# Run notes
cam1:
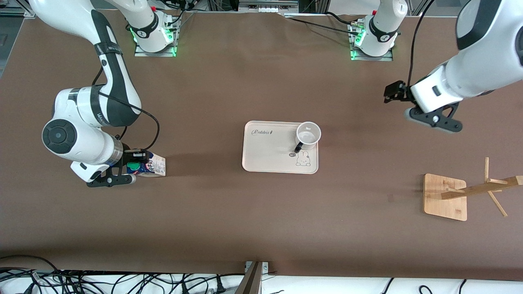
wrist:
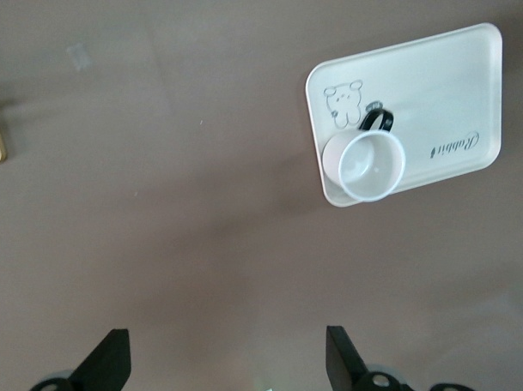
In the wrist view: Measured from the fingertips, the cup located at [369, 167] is 437 millimeters away.
